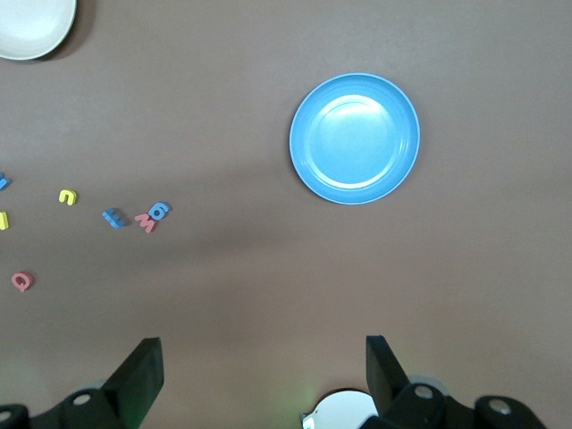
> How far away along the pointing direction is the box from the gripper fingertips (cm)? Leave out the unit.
no box in view
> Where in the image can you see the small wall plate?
not visible
